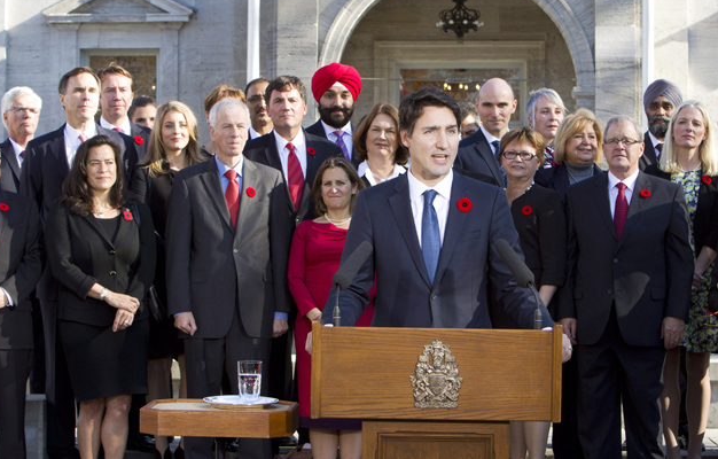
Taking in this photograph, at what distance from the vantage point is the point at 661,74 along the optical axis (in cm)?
1497

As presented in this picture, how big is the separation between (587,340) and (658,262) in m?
0.59

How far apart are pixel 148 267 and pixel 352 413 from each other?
2.83 m

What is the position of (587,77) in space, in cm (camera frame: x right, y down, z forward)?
(297, -197, 1385)

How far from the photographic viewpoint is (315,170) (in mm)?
6741

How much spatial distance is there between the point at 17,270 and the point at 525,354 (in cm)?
361

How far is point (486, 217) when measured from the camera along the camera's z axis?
4539 millimetres

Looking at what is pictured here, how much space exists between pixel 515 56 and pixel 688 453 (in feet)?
36.4

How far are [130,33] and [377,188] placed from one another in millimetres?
11988

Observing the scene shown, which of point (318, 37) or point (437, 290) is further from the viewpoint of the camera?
point (318, 37)

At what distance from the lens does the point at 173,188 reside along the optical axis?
619 cm

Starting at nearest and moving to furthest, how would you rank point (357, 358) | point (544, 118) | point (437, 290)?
point (357, 358), point (437, 290), point (544, 118)

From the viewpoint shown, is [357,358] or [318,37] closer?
[357,358]

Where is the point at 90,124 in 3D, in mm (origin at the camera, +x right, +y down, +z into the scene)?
(-1674, -657, 6870)

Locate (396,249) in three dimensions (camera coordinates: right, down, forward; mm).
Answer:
(155, 83, 4506)

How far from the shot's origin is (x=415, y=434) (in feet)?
12.5

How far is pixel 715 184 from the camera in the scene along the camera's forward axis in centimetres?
638

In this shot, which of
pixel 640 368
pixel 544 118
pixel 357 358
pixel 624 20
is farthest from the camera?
pixel 624 20

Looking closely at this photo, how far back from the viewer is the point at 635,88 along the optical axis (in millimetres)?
13705

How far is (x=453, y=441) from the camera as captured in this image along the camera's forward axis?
3.80 metres

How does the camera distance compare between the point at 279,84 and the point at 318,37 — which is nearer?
the point at 279,84

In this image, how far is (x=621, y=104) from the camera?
1368 centimetres

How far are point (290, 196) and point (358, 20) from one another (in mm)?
8022
